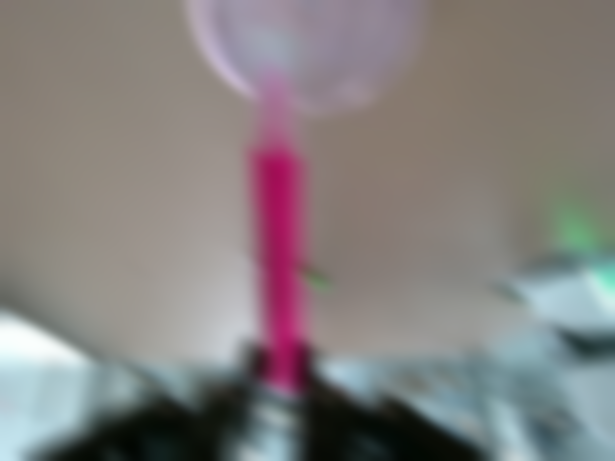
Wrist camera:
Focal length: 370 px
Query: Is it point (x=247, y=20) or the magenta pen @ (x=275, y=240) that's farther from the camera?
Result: Point (x=247, y=20).
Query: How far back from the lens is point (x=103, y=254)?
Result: 51.5 cm.
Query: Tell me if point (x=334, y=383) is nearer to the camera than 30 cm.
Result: Yes.
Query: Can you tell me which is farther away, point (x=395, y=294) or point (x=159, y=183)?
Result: Point (x=395, y=294).
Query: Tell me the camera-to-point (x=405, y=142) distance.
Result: 34.8 cm.
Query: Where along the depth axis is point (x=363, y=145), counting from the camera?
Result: 35.0 cm.
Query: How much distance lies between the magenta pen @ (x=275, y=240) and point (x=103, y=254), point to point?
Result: 48.0 cm.
